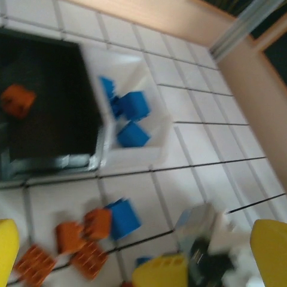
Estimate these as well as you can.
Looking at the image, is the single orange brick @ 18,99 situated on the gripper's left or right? left
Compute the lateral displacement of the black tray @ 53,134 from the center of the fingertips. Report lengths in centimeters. left 11.1
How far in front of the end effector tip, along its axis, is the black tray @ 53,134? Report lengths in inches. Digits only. 9.3
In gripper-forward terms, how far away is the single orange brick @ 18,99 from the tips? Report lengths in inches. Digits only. 8.7
